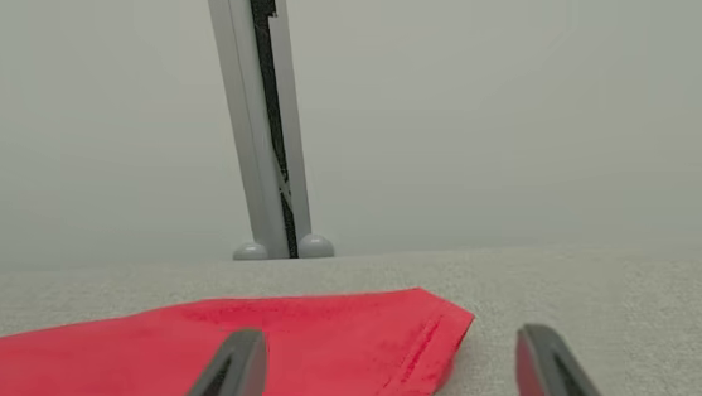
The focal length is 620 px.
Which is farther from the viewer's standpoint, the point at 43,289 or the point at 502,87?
the point at 502,87

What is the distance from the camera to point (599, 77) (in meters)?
0.62

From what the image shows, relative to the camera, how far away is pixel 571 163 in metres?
0.66

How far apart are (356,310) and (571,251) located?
0.608 ft

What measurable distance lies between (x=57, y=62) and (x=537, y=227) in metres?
0.52

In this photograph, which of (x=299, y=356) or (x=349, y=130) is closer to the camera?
(x=299, y=356)

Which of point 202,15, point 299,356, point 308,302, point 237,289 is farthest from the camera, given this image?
point 202,15

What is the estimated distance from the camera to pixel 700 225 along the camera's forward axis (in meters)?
0.68

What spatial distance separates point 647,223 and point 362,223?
32.0 cm

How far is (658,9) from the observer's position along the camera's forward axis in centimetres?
59.9

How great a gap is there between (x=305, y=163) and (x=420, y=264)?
12.27 inches

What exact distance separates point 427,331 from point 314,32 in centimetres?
42.5

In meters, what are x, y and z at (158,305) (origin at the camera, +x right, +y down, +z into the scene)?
(-0.107, 0.060, 0.345)

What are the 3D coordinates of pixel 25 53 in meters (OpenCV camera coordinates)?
(-0.304, -0.133, 0.618)

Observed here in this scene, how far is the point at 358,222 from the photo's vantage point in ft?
2.30

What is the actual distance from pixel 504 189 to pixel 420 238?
0.354 ft

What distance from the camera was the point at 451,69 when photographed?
2.061 ft

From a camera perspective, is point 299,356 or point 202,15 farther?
point 202,15

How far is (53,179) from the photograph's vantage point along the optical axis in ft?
2.18

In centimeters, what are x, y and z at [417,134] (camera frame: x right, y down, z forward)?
(6.9, -6.4, 65.4)

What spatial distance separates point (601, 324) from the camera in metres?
0.30

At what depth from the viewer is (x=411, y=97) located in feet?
2.10

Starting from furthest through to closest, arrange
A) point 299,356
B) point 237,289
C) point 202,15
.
1. point 202,15
2. point 237,289
3. point 299,356
